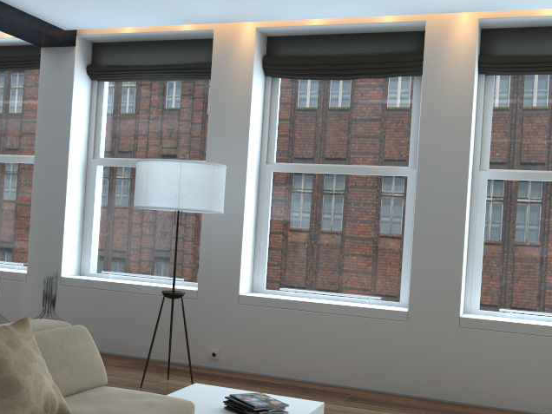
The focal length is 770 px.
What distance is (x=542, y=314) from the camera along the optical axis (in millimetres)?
6183

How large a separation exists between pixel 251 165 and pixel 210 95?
0.72m

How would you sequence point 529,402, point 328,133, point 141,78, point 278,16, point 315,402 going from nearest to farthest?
point 315,402, point 529,402, point 278,16, point 328,133, point 141,78

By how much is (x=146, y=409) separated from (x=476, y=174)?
12.5ft

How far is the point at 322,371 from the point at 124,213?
2.49m

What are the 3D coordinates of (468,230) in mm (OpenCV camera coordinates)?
(1552, 191, 6370)

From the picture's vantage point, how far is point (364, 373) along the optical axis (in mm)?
6300

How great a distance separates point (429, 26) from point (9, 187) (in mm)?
4481

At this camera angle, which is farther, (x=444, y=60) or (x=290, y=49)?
(x=290, y=49)

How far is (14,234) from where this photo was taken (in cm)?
783

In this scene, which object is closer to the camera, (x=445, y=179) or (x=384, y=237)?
(x=445, y=179)

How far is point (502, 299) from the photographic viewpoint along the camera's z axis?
6.33 m

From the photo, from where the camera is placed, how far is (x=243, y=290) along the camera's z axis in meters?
6.77

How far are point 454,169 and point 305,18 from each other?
5.62ft

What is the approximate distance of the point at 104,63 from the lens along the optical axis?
751 cm

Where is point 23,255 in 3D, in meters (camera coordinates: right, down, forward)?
(-2.61, 0.50, 7.78)

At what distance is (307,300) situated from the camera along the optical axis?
21.5 feet

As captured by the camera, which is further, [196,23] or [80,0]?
[196,23]

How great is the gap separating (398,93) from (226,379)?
2826 mm

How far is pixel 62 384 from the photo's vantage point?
143 inches

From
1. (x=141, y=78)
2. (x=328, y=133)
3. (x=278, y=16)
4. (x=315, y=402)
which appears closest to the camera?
(x=315, y=402)

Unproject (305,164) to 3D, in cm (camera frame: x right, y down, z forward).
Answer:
(26, -38, 692)

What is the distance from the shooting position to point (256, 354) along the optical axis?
660 centimetres
